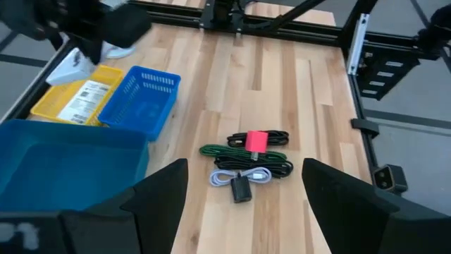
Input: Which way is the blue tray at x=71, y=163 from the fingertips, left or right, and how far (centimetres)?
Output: 30.4 to the left
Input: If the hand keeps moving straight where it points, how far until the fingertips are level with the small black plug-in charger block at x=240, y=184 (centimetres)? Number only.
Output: 24.5
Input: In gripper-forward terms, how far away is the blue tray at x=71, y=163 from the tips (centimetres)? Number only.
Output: 28.1
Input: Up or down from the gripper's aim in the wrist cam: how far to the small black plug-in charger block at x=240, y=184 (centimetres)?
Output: 17.1 down
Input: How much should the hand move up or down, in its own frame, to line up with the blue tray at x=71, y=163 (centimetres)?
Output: 15.0 down
